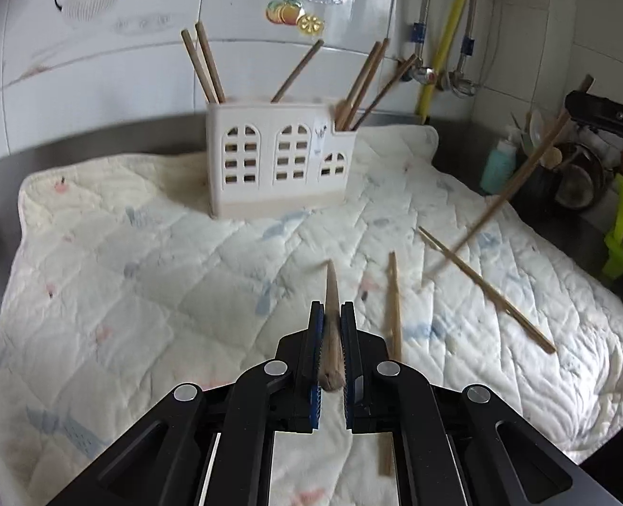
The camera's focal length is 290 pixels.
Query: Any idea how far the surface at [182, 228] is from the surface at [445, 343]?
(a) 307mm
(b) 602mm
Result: a
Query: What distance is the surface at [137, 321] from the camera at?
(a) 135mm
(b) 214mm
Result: b
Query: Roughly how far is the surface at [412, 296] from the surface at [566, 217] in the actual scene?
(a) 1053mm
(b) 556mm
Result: b
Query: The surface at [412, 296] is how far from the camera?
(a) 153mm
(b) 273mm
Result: b
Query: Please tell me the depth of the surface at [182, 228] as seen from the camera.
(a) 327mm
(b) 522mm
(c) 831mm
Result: a
